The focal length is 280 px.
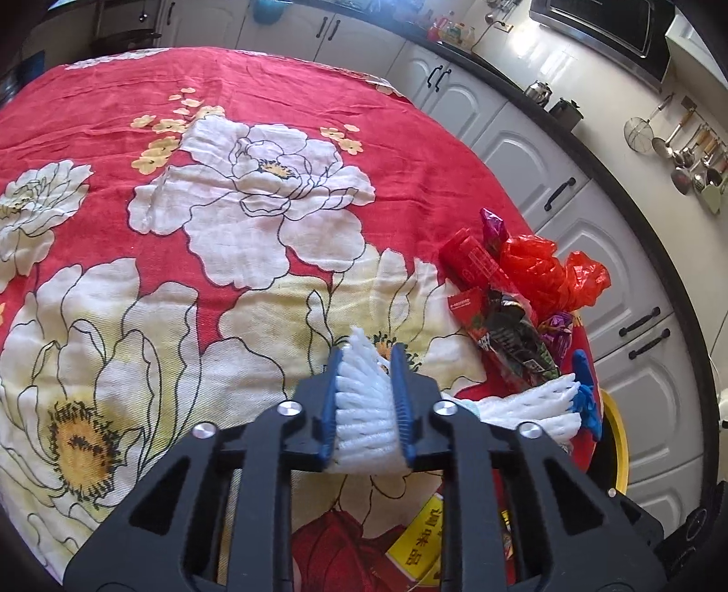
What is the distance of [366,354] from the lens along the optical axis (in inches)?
4.68

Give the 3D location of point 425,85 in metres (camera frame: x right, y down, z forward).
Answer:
(0.280, -0.935, 1.010)

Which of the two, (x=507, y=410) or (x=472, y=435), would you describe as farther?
(x=507, y=410)

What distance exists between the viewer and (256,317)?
11.9cm

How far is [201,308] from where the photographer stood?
108 millimetres

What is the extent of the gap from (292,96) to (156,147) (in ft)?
0.615

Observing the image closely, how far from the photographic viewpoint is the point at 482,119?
0.794m

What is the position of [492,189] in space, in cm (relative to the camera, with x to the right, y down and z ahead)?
(16.8, -13.2, 32.4)

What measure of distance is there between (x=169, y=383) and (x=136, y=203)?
102 millimetres

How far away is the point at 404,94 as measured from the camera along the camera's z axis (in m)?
1.148

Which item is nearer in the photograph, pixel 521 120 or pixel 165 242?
pixel 165 242

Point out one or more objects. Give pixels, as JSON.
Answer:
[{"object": "tabletop", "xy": [137, 114]}, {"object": "white foam net", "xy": [364, 401]}]

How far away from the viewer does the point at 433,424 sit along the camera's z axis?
75 millimetres

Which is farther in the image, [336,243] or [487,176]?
[487,176]

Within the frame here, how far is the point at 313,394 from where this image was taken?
0.289 feet

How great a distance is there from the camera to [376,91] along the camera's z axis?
397 mm

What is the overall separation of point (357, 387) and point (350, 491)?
0.048 meters

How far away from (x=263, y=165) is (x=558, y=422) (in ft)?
0.741
